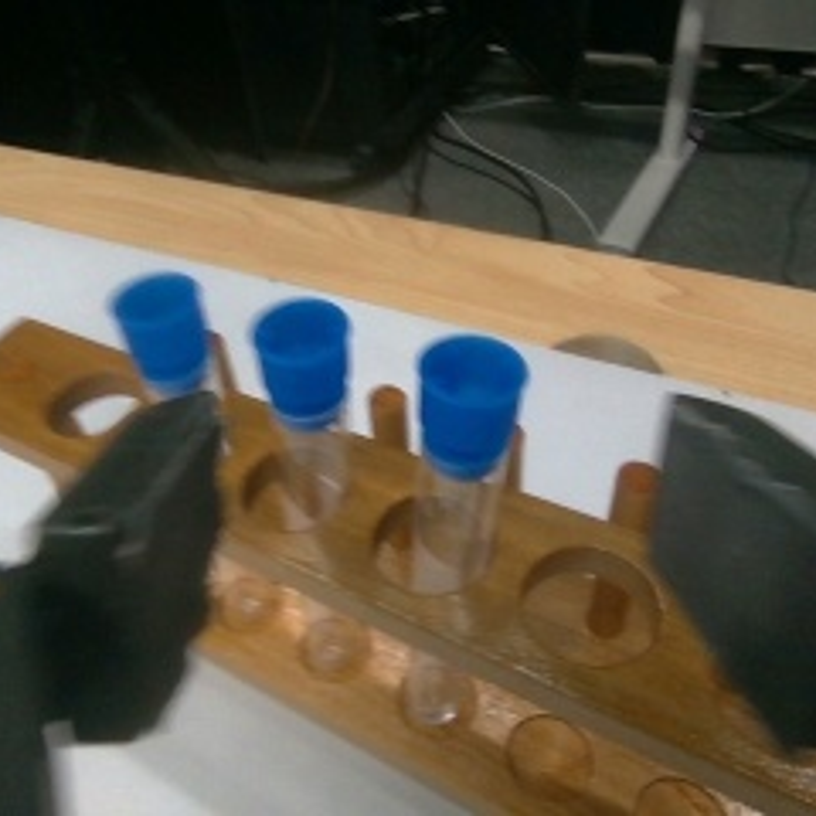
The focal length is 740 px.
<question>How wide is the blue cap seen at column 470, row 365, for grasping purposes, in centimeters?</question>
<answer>Roughly 1.4 cm.</answer>
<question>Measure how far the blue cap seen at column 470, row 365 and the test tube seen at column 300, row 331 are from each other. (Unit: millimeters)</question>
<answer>I'd say 30 mm.</answer>
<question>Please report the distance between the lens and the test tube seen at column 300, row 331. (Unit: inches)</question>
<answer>Estimated at 4.9 in.</answer>
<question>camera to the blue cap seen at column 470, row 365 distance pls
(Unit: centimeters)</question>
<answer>Close to 11.2 cm.</answer>
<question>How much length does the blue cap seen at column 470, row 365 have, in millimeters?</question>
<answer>It's 21 mm long.</answer>
